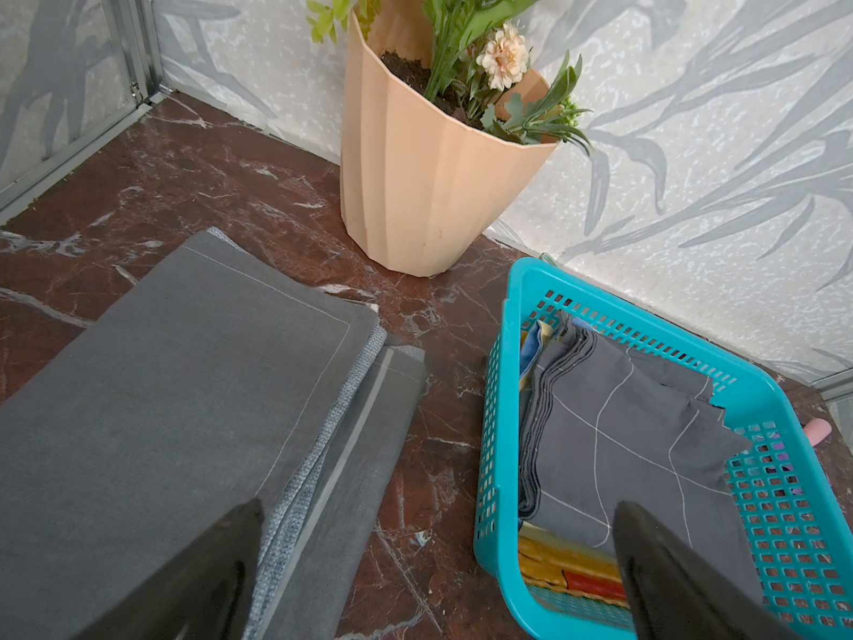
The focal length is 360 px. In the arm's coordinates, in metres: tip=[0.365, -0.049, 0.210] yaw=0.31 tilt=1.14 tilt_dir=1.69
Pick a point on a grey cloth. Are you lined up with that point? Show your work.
Grey cloth: at (168, 421)
Where the gripper would land, going straight down: (323, 567)
Error right in the picture ≈ -0.117 m
Error up in the picture ≈ 0.075 m
Picture right, in the arm's axes = (cos(yaw), sin(yaw)) = (cos(0.31), sin(0.31)) = (0.952, 0.305)
Picture up, in the arm's axes = (-sin(yaw), cos(yaw)) = (-0.305, 0.952)
Move = error right · picture right + error up · picture up = -0.117 · (0.952, 0.305) + 0.075 · (-0.305, 0.952) = (-0.134, 0.036) m
Target = tip + move = (0.365, -0.049) + (-0.134, 0.036) = (0.231, -0.013) m
Distance to move = √((-0.134)² + 0.036²) = 0.139 m
Lined up (within 0.02 m)? 0.139 ≥ 0.02, so no
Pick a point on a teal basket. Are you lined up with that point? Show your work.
Teal basket: at (822, 594)
Where the gripper would land, going straight down: (323, 567)
Error right in the picture ≈ 0.419 m
Error up in the picture ≈ -0.014 m
Picture right, in the arm's axes = (cos(yaw), sin(yaw)) = (cos(0.31), sin(0.31)) = (0.952, 0.305)
Picture up, in the arm's axes = (-sin(yaw), cos(yaw)) = (-0.305, 0.952)
Move = error right · picture right + error up · picture up = 0.419 · (0.952, 0.305) + (-0.014) · (-0.305, 0.952) = (0.403, 0.114) m
Target = tip + move = (0.365, -0.049) + (0.403, 0.114) = (0.768, 0.065) m
Distance to move = √(0.403² + 0.114²) = 0.419 m
Lined up (within 0.02 m)? 0.419 ≥ 0.02, so no
